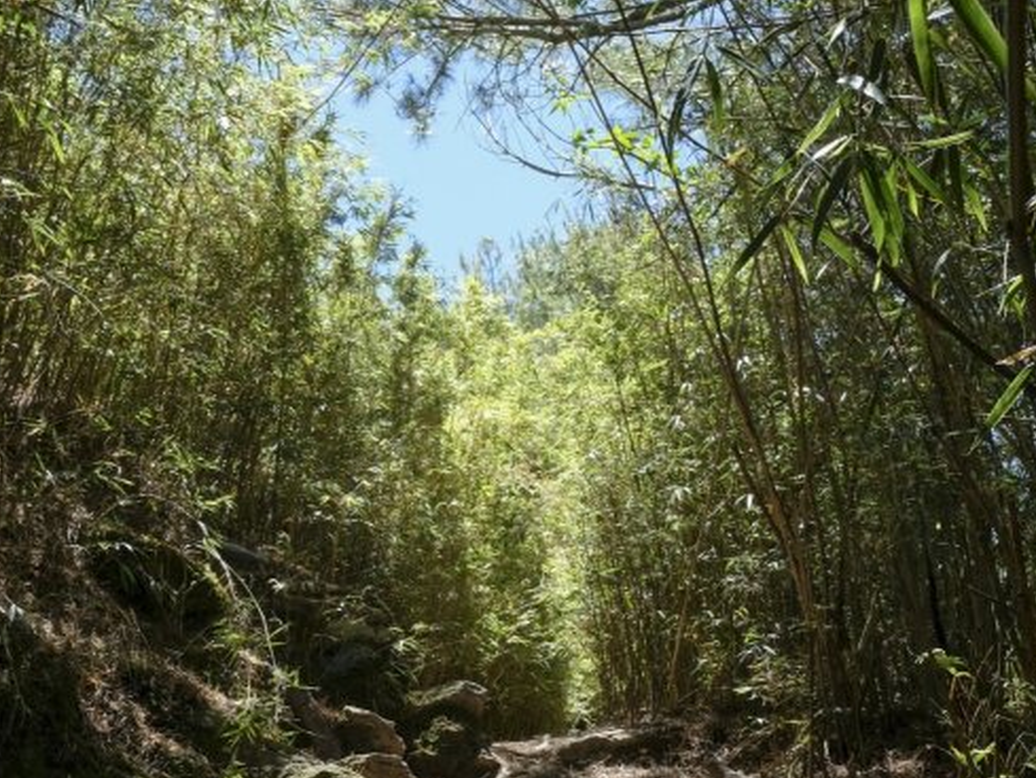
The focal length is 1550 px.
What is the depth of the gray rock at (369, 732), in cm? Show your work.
Edge pixels: (336, 729), (402, 737)
Physical size ≈ 17.9 cm
Size in pixels = √((402 − 336)² + (737 − 729)²) = 66 px
Depth = focal length × physical size ÷ size in pixels = 1550 × 17.9 ÷ 66 = 420.4 cm
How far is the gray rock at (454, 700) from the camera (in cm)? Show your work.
Edge pixels: (410, 701), (489, 699)
Physical size ≈ 24.7 cm
Size in pixels = √((489 − 410)² + (701 − 699)²) = 79 px
Depth = focal length × physical size ÷ size in pixels = 1550 × 24.7 ÷ 79 = 484.6 cm
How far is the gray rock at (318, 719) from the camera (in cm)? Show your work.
Edge pixels: (297, 687), (336, 759)
Physical size ≈ 21.7 cm
Size in pixels = √((336 − 297)² + (759 − 687)²) = 82 px
Depth = focal length × physical size ÷ size in pixels = 1550 × 21.7 ÷ 82 = 410.2 cm
